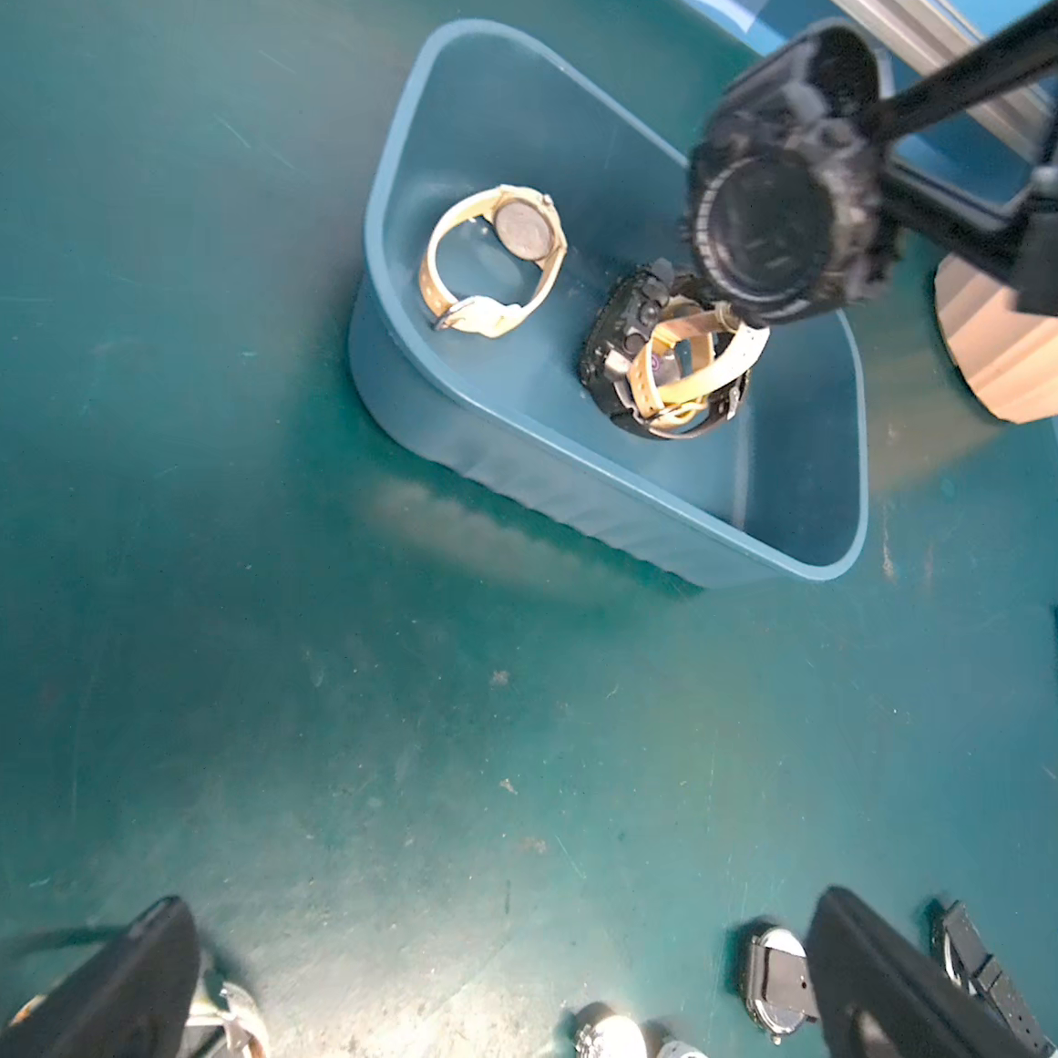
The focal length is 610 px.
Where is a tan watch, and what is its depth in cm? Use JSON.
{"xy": [517, 209], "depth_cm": 27.0}
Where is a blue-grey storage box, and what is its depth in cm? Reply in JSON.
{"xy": [742, 505], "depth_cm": 32.9}
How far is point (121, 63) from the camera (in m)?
0.226
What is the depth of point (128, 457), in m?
0.197
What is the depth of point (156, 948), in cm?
8.0
